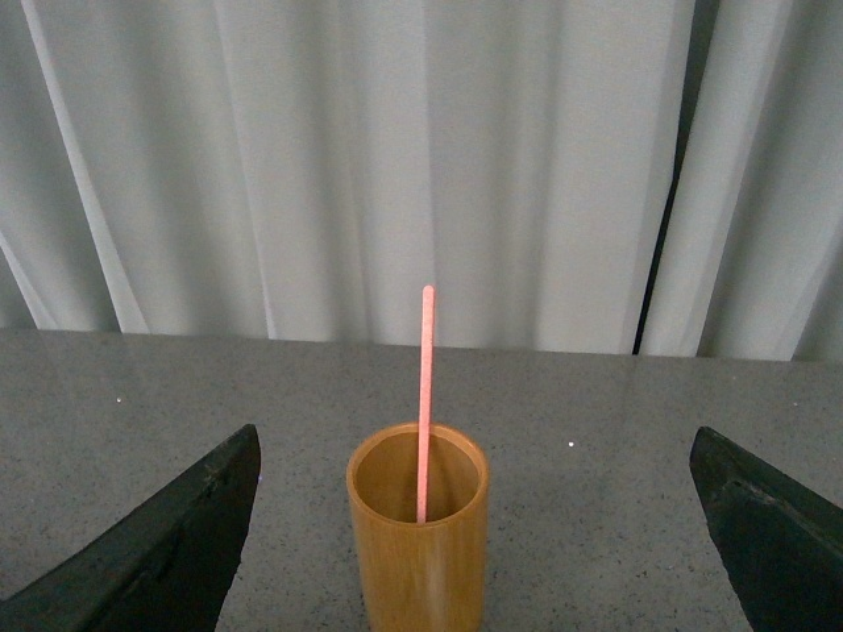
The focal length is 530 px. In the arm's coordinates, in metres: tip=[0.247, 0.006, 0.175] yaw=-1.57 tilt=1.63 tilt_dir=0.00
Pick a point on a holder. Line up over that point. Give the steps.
Holder: at (419, 540)
Spot straight below the gripper: below the picture
Gap right in the picture ≈ -0.014 m
Gap up in the picture ≈ 0.110 m
Picture right, in the arm's axes = (cos(yaw), sin(yaw)) = (cos(-1.57), sin(-1.57)) = (0.001, -1.000)
Picture up, in the arm's axes = (-sin(yaw), cos(yaw)) = (1.000, 0.001)
Move = gap right * picture right + gap up * picture up = -0.014 * (0.001, -1.000) + 0.110 * (1.000, 0.001) = (0.110, 0.014) m
Goal = tip + move = (0.247, 0.006) + (0.110, 0.014) = (0.357, 0.020) m
Distance to move = sqrt(0.110^2 + 0.014^2) = 0.111 m
Lined up already (within 0.02 m)? 0.111 >= 0.02, so no
